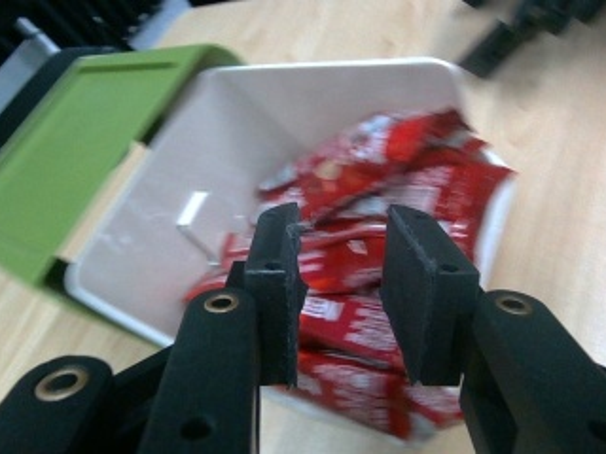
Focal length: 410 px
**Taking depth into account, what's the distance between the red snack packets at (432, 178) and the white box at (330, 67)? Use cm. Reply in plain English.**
About 6.6 cm, straight-line.

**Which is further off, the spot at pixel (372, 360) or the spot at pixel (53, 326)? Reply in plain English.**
The spot at pixel (53, 326).

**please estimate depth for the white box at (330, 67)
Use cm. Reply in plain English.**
The camera is 17.9 cm from the white box at (330, 67).

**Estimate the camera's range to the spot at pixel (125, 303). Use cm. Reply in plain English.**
It's roughly 19.7 cm from the lens.

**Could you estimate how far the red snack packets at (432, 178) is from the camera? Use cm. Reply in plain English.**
Looks like 17.0 cm.

